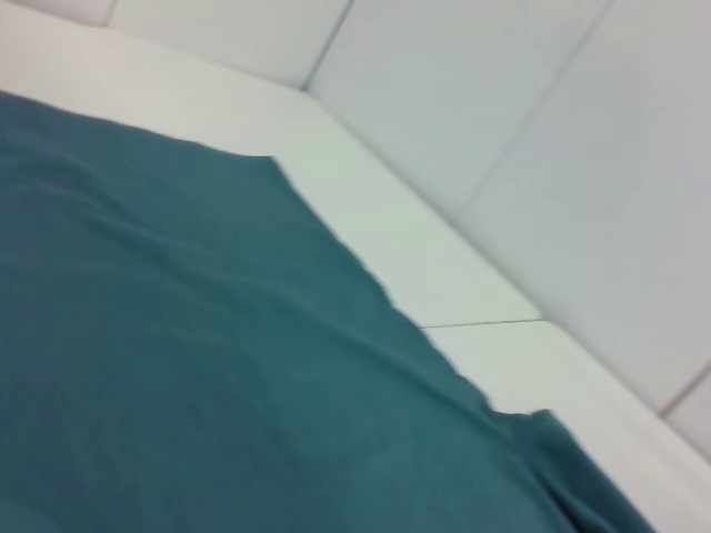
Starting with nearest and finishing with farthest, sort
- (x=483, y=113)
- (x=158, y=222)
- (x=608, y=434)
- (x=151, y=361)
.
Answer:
(x=151, y=361) → (x=158, y=222) → (x=608, y=434) → (x=483, y=113)

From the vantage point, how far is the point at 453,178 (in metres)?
1.013

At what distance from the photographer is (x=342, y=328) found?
0.572m

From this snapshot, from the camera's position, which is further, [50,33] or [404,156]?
[404,156]

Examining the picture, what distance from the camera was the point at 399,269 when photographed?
760mm

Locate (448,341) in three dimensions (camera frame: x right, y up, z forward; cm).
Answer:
(9.9, -7.1, 67.1)

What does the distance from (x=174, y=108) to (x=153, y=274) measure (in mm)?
374

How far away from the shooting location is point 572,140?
34.70 inches

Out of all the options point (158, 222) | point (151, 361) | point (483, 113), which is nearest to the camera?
point (151, 361)

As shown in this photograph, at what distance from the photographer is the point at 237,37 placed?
1.055 metres

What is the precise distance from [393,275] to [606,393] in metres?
0.283

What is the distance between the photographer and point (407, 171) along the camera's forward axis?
1.075 m

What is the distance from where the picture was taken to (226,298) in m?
0.518

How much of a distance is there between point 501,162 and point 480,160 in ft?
0.116

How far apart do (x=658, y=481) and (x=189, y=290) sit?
485mm

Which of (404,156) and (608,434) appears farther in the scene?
(404,156)

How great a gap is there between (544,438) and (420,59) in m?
0.685

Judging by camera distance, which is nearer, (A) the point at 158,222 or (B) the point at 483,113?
(A) the point at 158,222

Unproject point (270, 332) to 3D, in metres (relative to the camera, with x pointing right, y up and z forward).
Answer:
(-0.059, -0.047, 0.511)

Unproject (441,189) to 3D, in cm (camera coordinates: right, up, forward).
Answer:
(14.2, 12.3, 103.0)

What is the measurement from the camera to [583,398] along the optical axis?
2.404 feet

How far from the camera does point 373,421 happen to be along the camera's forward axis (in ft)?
1.592

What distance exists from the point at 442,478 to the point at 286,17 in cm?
84.4
